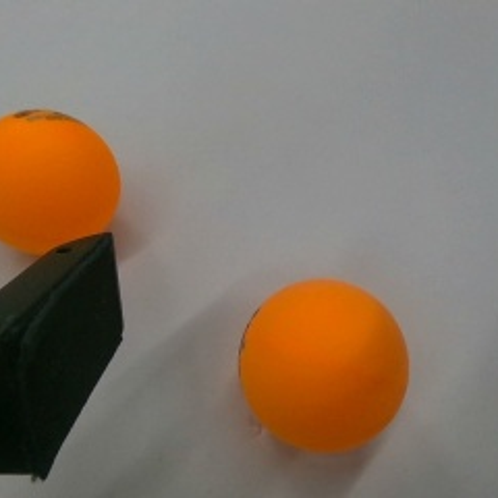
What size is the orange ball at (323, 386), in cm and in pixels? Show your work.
Physical size ≈ 3.8 cm
Edges: (323, 281), (323, 451)
Size in the image = 451 - 281 = 170 px
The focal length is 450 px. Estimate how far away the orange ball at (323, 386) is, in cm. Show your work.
Depth = focal length * physical size / size in the image = 450 * 3.8 / 170 = 10.1 cm
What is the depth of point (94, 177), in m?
0.120
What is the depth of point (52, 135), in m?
0.115
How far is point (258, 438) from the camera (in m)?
0.117
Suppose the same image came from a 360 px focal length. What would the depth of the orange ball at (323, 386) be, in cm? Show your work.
Depth = focal length * physical size / size in the image = 360 * 3.8 / 170 = 8.0 cm
